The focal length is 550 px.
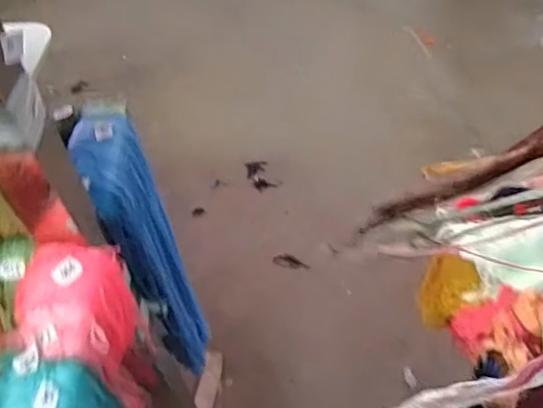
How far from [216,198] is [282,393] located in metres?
0.66

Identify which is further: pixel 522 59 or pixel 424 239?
pixel 522 59

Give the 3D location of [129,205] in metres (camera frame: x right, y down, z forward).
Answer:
(-0.169, 0.002, 0.649)

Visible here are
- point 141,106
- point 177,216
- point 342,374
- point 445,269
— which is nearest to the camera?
point 445,269

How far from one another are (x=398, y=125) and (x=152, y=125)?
1.12 meters

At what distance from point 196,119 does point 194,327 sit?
1.58 m

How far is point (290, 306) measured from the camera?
1.66 meters

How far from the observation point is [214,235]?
1.71 m

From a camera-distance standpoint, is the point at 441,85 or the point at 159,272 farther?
the point at 441,85

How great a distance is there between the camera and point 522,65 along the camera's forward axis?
2.44 meters

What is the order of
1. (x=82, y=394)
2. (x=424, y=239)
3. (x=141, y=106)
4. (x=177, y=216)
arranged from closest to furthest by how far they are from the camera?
(x=82, y=394)
(x=424, y=239)
(x=177, y=216)
(x=141, y=106)

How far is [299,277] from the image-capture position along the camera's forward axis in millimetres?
1684

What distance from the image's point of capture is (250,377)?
1579 millimetres

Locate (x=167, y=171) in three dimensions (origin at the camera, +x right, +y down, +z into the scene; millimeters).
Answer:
(-352, -109, 1839)

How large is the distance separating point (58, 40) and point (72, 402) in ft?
7.80

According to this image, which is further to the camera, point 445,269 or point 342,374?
point 342,374

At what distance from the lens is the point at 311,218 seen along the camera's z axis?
5.856 feet

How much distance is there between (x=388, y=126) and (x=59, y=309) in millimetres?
2234

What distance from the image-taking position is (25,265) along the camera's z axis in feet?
1.81

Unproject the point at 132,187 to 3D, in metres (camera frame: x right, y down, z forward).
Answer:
(-0.170, -0.020, 0.666)

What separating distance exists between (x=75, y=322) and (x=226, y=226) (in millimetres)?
1236

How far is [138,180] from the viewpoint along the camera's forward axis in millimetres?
689

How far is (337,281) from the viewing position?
1.66m
